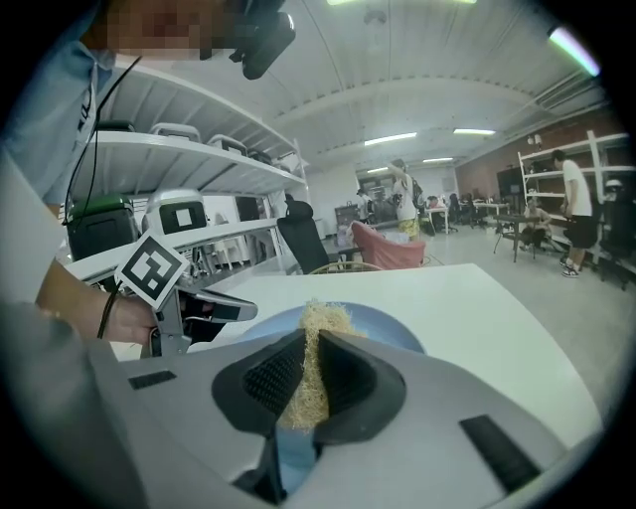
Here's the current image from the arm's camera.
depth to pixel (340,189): 498.5 cm
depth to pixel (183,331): 15.5 cm
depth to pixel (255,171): 100.6 cm
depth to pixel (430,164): 403.4 cm
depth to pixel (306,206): 123.6 cm
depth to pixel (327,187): 501.4 cm
